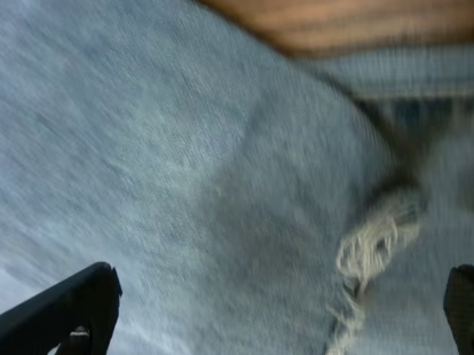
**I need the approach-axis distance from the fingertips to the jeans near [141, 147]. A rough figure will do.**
0.07 meters.

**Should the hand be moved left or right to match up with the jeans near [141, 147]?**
Left.

